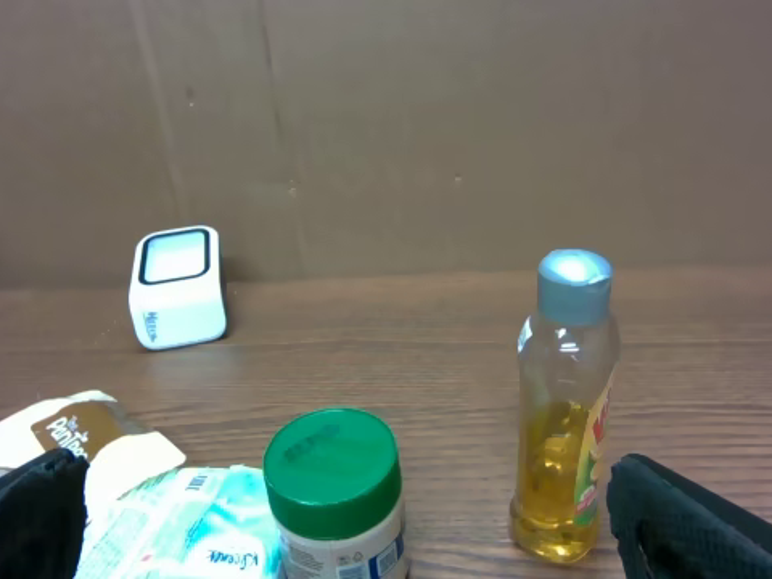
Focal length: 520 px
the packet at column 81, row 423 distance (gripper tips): 345 millimeters
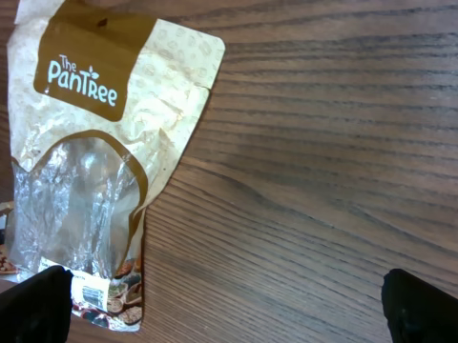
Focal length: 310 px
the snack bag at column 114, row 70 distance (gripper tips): 140 millimeters
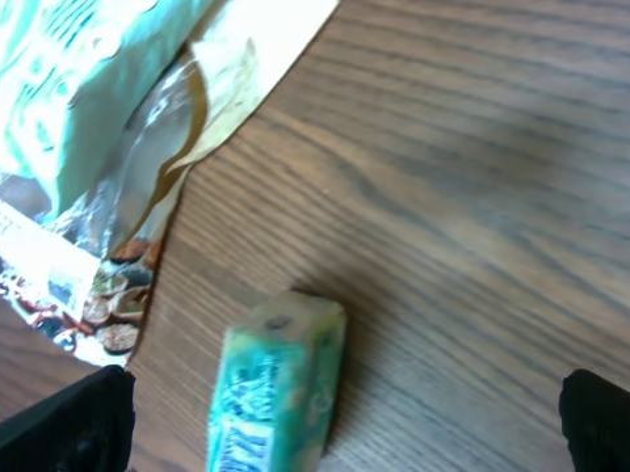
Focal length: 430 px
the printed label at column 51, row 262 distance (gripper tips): 152 millimeters
